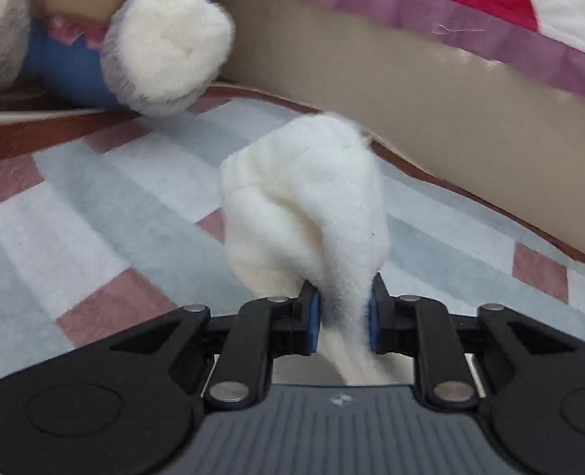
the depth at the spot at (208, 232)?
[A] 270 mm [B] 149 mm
A
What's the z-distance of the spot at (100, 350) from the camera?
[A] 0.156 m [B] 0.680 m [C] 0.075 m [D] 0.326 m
C
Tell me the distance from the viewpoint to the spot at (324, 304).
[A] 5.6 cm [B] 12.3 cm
B
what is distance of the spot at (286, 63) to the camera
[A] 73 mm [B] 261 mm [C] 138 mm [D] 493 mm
D
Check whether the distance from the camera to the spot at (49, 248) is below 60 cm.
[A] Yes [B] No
A
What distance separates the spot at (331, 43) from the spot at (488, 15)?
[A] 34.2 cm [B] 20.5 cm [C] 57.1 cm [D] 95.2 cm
B
